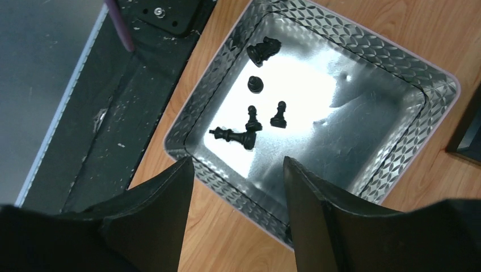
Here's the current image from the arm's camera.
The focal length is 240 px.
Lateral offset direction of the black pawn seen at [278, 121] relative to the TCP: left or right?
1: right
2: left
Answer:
1
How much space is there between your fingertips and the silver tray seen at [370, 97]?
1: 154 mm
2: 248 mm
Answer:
1
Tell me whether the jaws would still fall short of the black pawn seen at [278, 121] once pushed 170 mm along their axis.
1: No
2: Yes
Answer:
1
